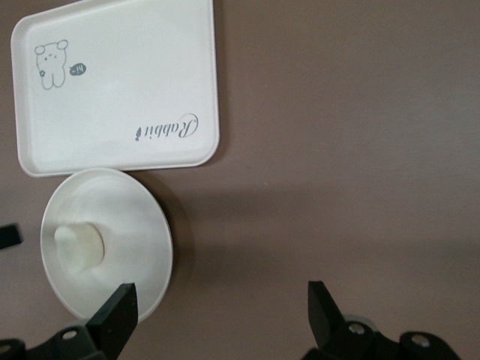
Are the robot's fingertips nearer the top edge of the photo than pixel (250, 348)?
Yes.
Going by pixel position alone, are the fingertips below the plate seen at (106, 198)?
Yes.
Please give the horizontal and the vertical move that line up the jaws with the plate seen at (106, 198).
Left 16.4 cm, then up 1.3 cm.
